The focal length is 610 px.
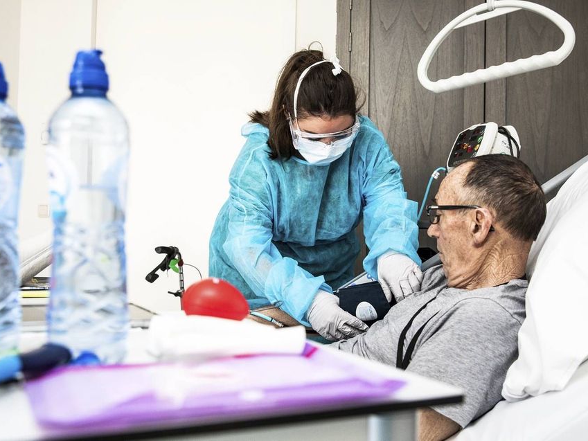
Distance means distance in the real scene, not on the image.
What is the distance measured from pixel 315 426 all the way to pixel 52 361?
235 mm

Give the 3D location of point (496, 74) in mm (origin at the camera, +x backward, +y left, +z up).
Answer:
(-1537, -510, 367)

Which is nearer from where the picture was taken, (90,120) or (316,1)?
(90,120)

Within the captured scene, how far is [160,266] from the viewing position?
3.19 m

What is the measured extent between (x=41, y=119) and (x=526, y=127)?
9.07 feet

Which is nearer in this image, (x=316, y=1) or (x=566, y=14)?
(x=566, y=14)

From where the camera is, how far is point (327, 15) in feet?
11.4

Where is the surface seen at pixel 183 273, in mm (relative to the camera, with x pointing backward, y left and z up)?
(-3463, 630, -303)

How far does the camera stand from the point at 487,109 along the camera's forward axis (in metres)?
2.77

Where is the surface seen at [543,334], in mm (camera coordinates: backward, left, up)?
(-1080, -440, -202)

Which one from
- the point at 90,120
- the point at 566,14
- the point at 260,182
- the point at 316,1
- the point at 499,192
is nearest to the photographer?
the point at 90,120

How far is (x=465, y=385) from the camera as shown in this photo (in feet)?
3.67

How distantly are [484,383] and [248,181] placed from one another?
103 centimetres

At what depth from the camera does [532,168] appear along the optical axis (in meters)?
2.82

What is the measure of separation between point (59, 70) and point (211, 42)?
0.95 meters

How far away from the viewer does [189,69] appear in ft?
12.4

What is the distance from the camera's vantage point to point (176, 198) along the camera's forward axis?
3.80 m

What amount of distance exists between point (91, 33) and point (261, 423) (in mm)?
3723

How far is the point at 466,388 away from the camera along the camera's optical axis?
1.12m

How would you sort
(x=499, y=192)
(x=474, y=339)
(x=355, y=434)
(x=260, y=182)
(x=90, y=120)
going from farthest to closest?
(x=260, y=182)
(x=499, y=192)
(x=474, y=339)
(x=90, y=120)
(x=355, y=434)

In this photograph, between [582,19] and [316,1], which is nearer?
[582,19]

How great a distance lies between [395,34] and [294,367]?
8.26 ft

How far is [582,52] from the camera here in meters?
2.79
